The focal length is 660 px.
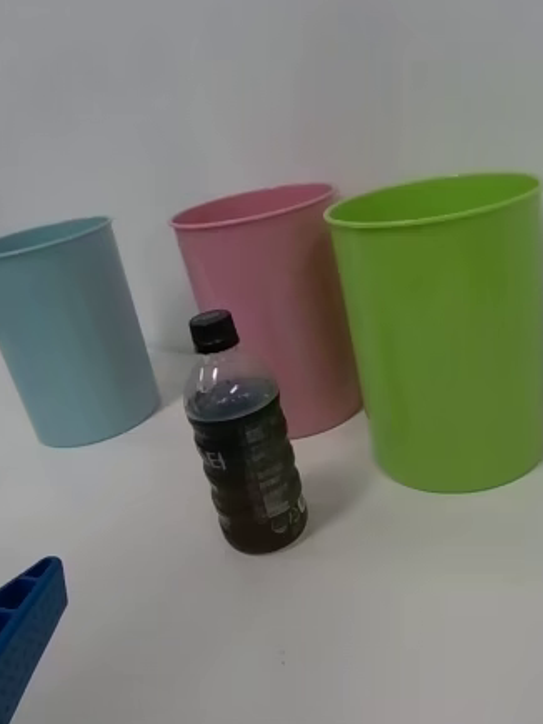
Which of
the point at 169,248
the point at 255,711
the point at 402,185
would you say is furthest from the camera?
the point at 169,248

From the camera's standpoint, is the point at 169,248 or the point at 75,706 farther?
the point at 169,248

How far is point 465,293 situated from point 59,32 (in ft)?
2.113

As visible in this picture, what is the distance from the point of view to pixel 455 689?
13.67 inches

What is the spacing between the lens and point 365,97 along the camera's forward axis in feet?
1.993

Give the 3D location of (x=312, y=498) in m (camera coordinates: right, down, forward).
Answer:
(0.035, 0.115, 0.548)

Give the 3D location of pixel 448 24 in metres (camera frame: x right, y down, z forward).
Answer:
(0.145, -0.276, 0.534)

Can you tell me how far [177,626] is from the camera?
0.442 metres

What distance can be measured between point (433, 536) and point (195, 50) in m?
0.551

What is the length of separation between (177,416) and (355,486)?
10.78 inches

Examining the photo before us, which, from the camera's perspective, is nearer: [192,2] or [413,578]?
[413,578]

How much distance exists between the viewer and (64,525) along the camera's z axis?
0.589m

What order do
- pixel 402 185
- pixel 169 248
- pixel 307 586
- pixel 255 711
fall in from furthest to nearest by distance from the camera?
pixel 169 248 → pixel 402 185 → pixel 307 586 → pixel 255 711

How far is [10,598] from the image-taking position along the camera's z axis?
0.440 feet

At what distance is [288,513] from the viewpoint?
0.488 m

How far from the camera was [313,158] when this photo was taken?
0.672m

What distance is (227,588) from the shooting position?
467 mm

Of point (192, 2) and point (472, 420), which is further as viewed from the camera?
point (192, 2)

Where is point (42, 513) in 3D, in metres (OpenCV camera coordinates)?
(-0.213, 0.142, 0.617)

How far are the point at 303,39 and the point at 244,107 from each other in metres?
0.103

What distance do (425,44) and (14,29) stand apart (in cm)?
57.4

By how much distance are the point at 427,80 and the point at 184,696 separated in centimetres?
51.3

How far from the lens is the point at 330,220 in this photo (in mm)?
485
